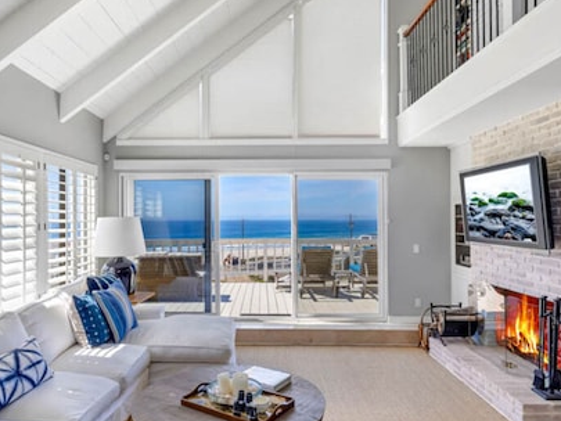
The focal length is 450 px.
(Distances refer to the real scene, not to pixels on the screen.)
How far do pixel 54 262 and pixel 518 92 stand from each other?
3917 millimetres

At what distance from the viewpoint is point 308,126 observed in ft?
18.1

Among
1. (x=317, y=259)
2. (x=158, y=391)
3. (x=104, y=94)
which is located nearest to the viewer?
(x=158, y=391)

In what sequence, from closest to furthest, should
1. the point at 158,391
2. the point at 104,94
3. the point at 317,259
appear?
the point at 158,391 → the point at 104,94 → the point at 317,259

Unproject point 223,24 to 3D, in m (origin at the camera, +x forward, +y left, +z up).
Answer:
(5.16, 0.65, 2.11)

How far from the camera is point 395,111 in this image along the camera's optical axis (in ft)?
17.8

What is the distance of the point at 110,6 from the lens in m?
3.40

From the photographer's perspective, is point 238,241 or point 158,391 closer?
point 158,391

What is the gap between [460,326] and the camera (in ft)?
15.1

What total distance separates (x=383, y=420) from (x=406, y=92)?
348 cm

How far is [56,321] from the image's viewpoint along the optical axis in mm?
3154

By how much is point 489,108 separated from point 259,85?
2.84 metres

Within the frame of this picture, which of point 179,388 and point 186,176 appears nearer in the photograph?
point 179,388

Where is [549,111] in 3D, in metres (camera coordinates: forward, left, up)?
(3.41, -1.97, 0.73)

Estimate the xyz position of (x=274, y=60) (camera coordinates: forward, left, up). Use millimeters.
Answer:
(5517, 75, 1816)

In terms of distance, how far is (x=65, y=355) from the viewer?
10.1 feet

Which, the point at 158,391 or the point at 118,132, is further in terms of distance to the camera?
the point at 118,132

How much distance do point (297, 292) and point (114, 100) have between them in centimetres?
308

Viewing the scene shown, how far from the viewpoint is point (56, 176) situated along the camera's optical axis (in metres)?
4.03

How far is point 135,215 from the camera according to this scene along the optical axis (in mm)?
5547

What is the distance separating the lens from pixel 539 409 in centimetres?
306

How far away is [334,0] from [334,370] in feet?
13.8

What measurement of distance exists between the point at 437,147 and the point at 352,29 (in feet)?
5.70
